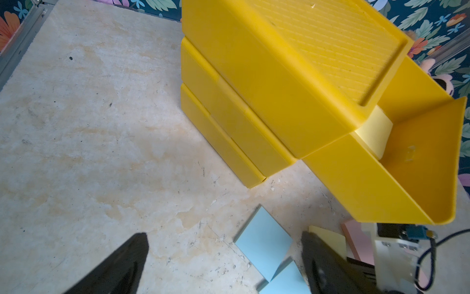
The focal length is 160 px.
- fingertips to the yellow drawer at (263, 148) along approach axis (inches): 4.9
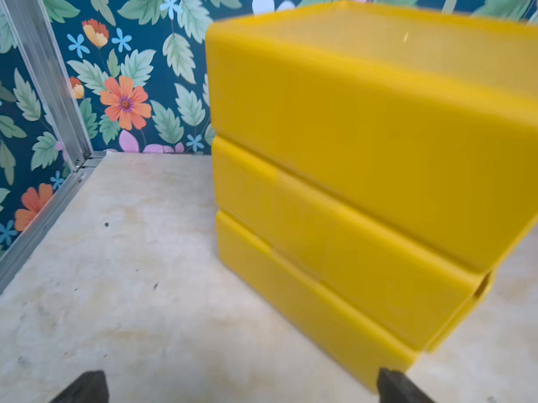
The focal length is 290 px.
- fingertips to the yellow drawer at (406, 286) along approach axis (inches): 3.0
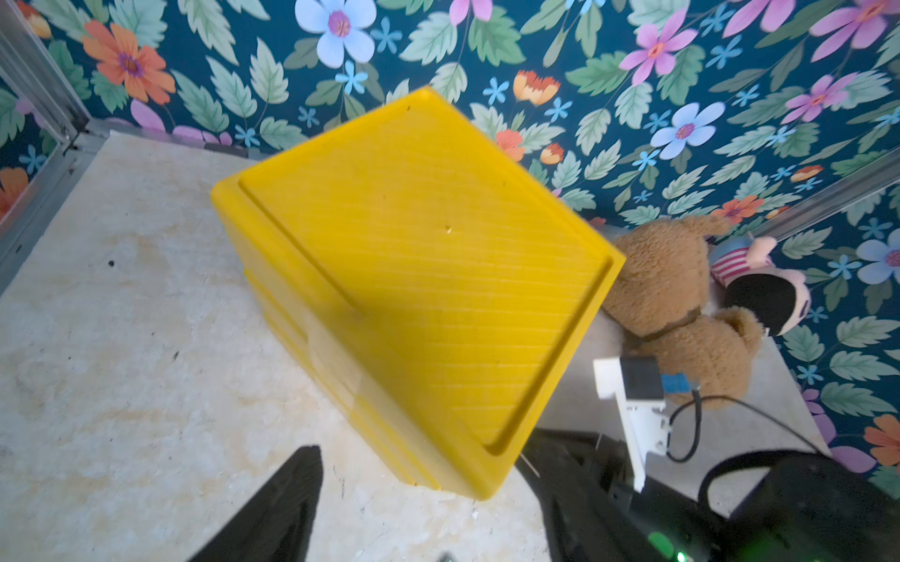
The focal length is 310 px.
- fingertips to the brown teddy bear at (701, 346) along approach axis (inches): 9.9
